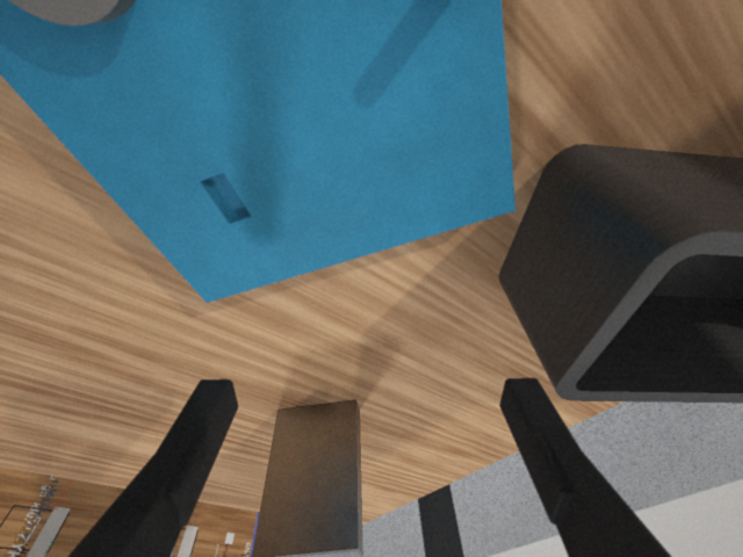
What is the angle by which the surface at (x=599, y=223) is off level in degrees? 90 degrees.
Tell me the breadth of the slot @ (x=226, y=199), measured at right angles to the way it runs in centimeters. 0.8 cm.
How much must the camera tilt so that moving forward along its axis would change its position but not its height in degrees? 50 degrees.
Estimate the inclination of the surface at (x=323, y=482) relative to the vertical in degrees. 0 degrees.
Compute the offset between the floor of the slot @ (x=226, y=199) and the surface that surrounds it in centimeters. 0.4 cm.
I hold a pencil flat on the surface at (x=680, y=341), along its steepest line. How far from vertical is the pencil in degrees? 0 degrees.
